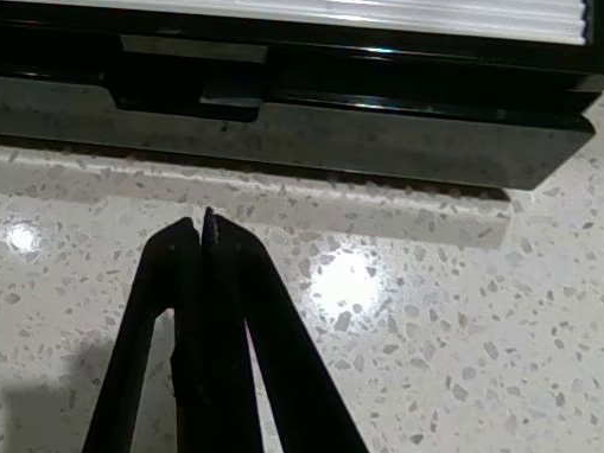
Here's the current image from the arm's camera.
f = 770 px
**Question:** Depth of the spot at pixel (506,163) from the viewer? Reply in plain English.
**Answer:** Somewhere near 24.2 centimeters.

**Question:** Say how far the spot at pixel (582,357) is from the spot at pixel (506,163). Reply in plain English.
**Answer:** Around 6.7 centimeters.

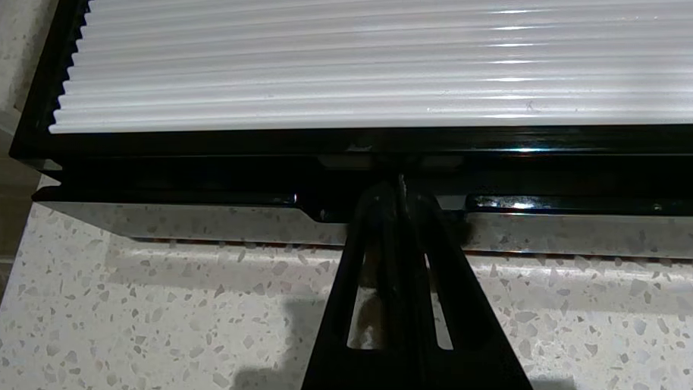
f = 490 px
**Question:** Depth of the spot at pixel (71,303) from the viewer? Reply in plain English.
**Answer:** Somewhere near 19.7 centimeters.

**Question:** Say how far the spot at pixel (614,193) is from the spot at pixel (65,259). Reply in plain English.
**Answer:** Around 20.4 centimeters.

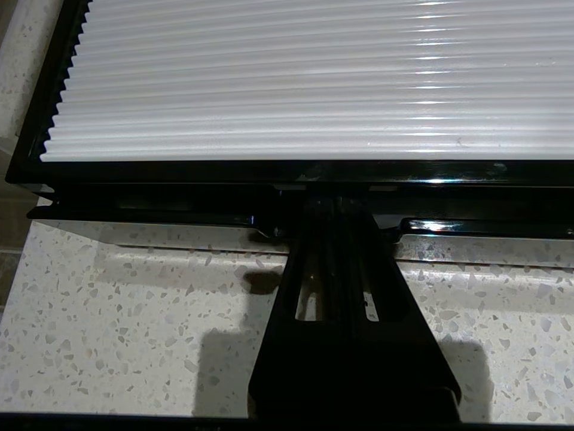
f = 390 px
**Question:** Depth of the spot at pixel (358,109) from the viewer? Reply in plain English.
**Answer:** Somewhere near 11.2 centimeters.

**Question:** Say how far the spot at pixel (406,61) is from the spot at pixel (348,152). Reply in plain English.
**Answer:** Around 3.4 centimeters.

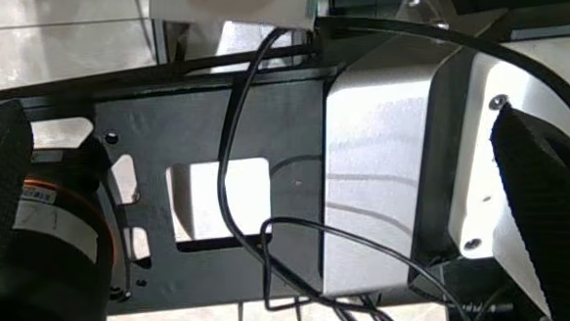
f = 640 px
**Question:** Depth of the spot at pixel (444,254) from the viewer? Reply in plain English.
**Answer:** Somewhere near 41.8 centimeters.

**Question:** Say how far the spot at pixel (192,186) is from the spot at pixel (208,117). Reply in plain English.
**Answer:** Around 4.4 centimeters.

